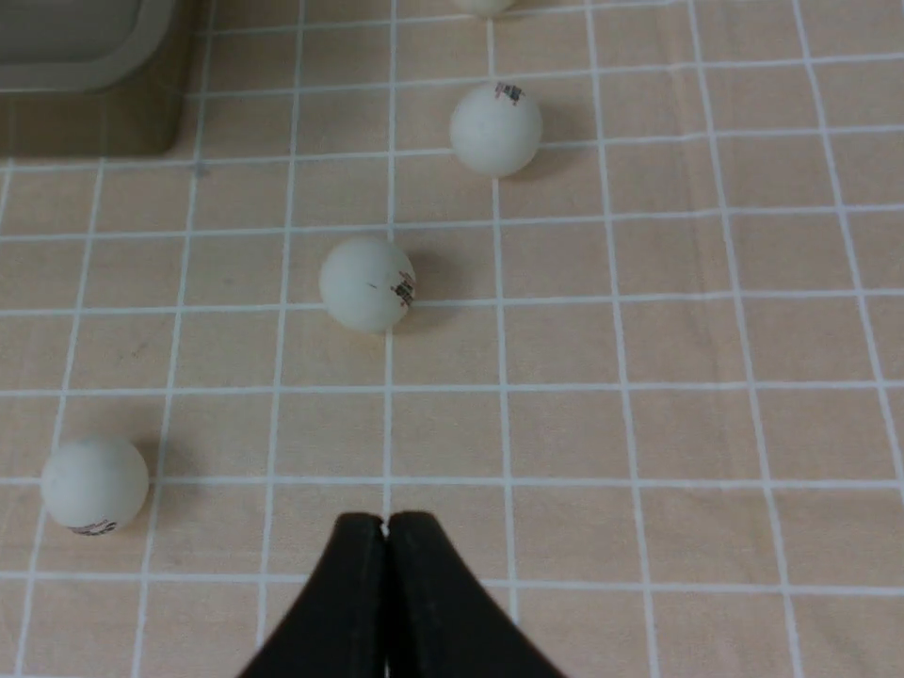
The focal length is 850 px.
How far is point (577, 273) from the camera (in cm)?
36.4
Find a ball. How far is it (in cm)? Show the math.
Location: (495, 128)
Endpoints: (495, 83), (495, 176)
Size in the image = 176 - 83 = 93 px
Physical size ≈ 3.9 cm
Distance = focal length * physical size / size in the image = 850 * 3.9 / 93 = 35.6 cm
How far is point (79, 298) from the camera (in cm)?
39.2
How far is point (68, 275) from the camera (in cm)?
39.8
